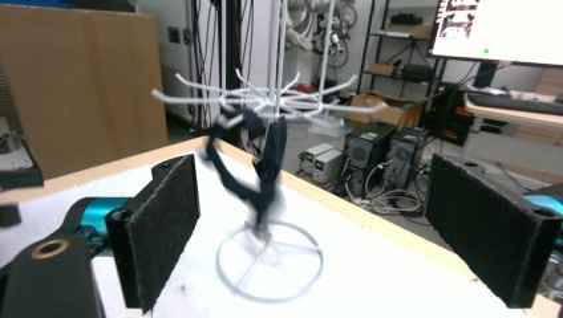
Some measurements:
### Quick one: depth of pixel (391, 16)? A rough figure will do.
Around 295 centimetres.

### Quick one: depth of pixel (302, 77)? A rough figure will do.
Around 319 centimetres.

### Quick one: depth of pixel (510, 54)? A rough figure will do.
Around 129 centimetres.

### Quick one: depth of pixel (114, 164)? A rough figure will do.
Around 58 centimetres.

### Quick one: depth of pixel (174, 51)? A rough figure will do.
Around 225 centimetres.

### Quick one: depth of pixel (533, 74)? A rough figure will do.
Around 203 centimetres.

